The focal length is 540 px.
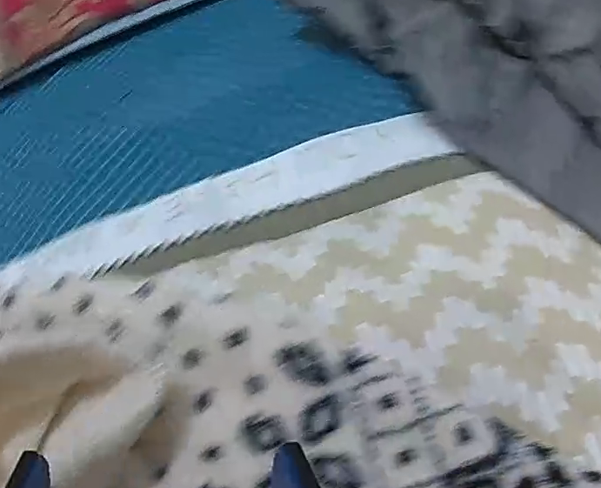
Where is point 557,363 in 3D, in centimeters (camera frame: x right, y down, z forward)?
(9.7, 3.8, 17.6)

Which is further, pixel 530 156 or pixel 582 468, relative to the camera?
pixel 530 156

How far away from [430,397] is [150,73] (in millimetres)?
319

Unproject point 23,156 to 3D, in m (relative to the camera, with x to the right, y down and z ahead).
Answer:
(-0.207, -0.074, 0.367)

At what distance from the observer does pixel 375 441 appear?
17.6 centimetres

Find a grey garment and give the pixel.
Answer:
(590,67)

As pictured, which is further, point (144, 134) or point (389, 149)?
point (144, 134)

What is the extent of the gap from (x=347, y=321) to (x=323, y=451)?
0.176 feet

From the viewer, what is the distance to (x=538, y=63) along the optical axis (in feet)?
0.837

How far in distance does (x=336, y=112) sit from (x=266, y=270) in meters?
0.110

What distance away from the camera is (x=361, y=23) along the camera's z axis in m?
0.309

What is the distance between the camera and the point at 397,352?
0.196 meters

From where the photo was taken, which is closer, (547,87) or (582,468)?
(582,468)

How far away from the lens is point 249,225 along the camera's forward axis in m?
0.258

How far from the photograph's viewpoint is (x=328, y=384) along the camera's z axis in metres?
0.194

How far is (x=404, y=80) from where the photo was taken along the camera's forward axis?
0.300 metres

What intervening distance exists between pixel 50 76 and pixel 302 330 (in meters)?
0.376

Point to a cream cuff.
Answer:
(16, 406)

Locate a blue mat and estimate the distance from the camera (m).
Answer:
(67,154), 0.349 m

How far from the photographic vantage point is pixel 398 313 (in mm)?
207
